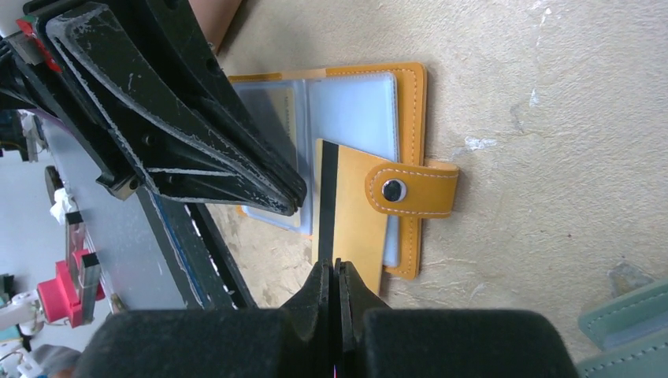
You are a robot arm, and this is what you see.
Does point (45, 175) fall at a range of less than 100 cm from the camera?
No.

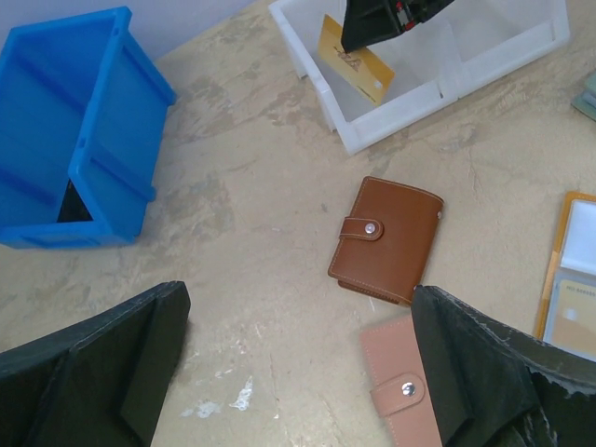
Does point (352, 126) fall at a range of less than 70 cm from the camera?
Yes.

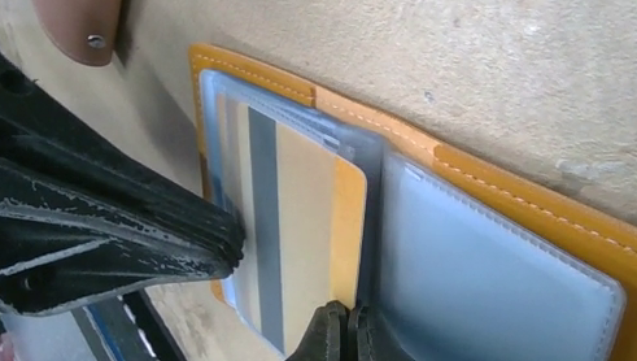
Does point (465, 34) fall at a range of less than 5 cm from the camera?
No.

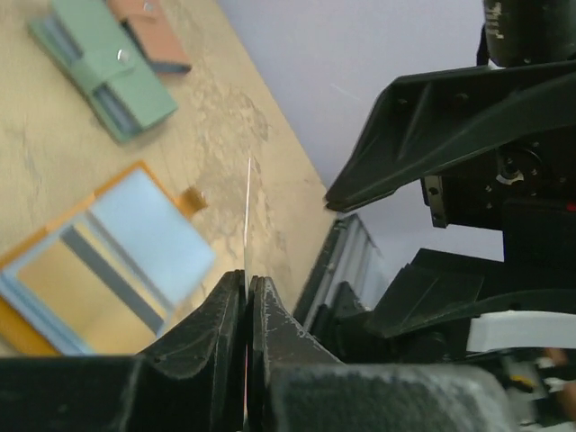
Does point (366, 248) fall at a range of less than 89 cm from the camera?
Yes.

